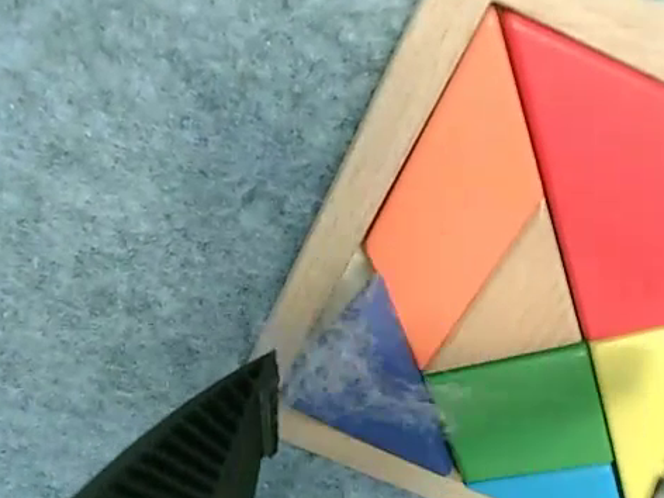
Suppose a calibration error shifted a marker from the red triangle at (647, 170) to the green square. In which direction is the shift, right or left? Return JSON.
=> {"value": "left"}
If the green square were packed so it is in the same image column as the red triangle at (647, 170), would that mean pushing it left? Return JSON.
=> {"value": "no"}
